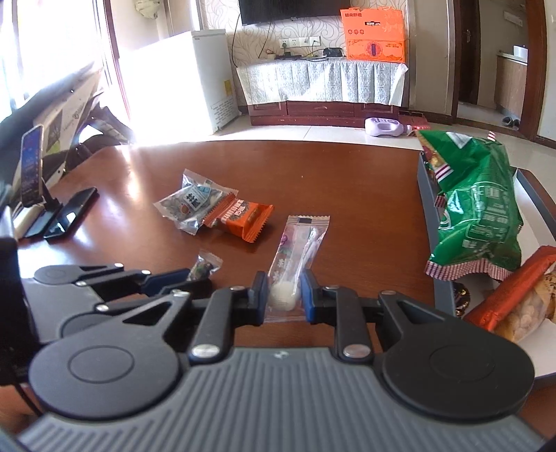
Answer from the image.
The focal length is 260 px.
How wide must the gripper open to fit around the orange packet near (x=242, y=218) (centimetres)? 4.1
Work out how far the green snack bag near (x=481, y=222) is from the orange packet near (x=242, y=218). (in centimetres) 22.3
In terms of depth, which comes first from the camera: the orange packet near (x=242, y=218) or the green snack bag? green snack bag
